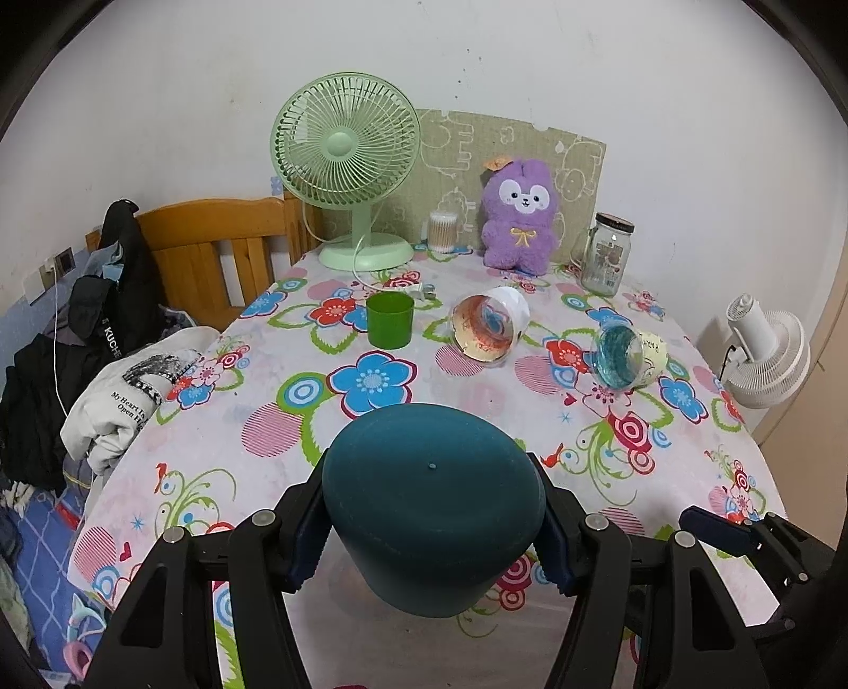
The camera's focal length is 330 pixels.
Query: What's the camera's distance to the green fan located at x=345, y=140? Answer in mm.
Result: Estimated at 340 mm.
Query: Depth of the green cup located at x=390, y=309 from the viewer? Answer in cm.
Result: 35.8 cm or so.
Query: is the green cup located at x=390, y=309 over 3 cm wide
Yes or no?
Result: yes
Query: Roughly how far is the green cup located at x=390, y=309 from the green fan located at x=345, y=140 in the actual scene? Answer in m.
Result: I'd say 0.244 m.
